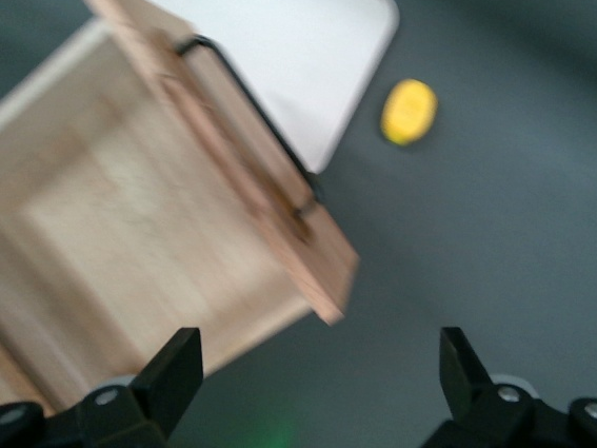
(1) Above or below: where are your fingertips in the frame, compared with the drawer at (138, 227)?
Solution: The fingertips appear below the drawer at (138, 227) in the frame.
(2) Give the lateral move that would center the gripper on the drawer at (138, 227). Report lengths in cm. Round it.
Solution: Estimate: 17 cm left.
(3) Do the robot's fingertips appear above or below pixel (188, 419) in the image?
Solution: In the image, the robot's fingertips are above pixel (188, 419).
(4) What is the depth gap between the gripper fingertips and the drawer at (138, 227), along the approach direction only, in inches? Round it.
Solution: Something like 8 in.
